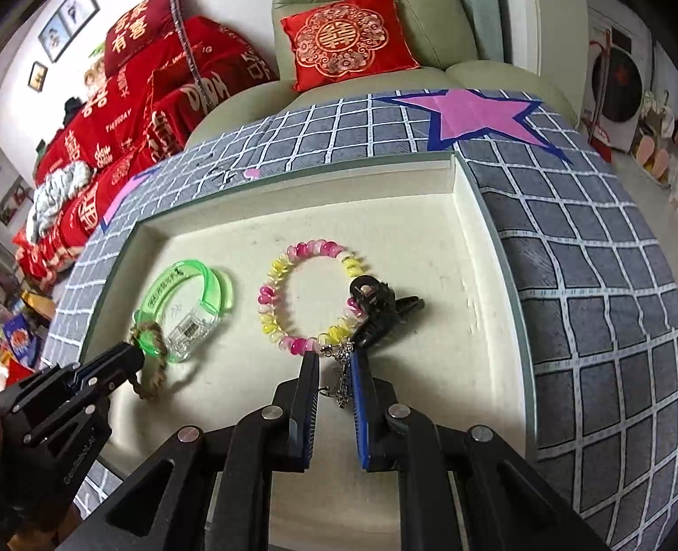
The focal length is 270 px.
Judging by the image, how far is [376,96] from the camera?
0.313 m

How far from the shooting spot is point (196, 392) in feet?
0.454

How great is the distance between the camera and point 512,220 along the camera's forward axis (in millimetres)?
156

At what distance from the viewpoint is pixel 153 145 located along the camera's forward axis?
710 millimetres

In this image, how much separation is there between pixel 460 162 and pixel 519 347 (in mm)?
116

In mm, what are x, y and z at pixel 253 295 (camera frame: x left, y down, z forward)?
(54, 12, 167)

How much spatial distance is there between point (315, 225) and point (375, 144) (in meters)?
0.114

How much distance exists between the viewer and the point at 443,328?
5.12 inches

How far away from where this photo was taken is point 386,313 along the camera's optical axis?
0.422 ft

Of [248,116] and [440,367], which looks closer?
[440,367]

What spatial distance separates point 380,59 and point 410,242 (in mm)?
802

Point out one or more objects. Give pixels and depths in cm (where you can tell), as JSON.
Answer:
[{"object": "silver chain", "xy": [341, 380]}, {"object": "pink-and-yellow bead bracelet", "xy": [272, 271]}, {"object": "black hair clip", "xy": [375, 308], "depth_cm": 13.0}]

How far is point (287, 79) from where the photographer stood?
81.9cm

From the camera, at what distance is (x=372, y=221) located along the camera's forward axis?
0.589 feet

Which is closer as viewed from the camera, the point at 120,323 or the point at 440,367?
the point at 440,367

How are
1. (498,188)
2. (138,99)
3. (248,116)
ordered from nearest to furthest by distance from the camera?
(498,188), (248,116), (138,99)

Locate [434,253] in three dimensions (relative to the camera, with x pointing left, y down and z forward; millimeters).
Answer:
(-56, -14, 156)

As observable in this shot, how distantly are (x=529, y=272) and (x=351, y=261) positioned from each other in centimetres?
10.7
